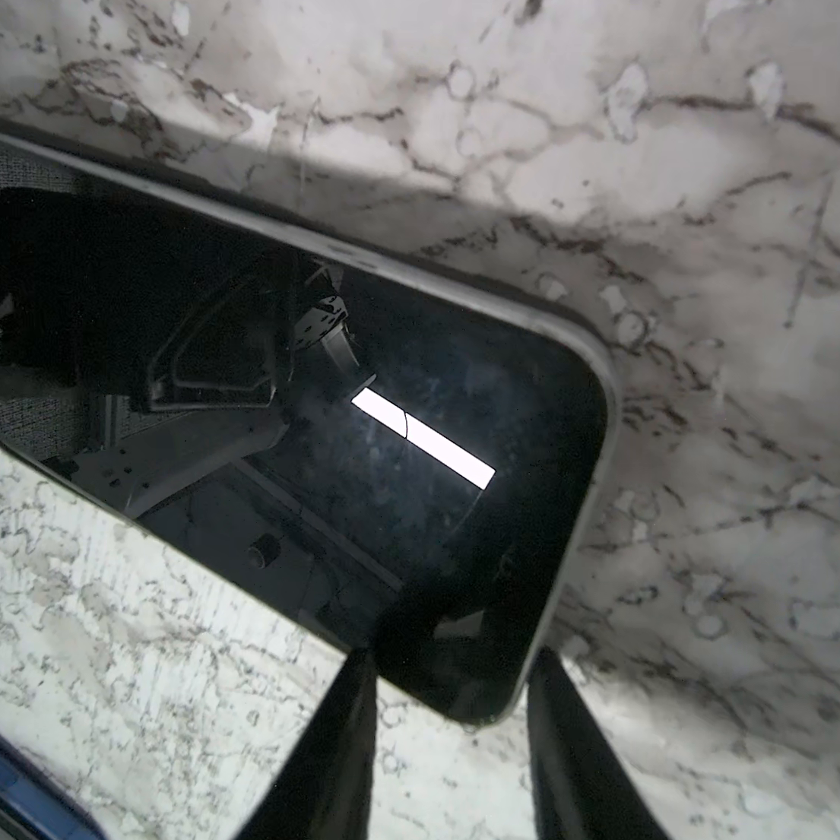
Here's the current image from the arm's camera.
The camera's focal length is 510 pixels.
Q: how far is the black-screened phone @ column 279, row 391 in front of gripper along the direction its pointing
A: 1.1 inches
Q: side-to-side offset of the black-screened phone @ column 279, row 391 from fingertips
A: Left by 1.3 inches
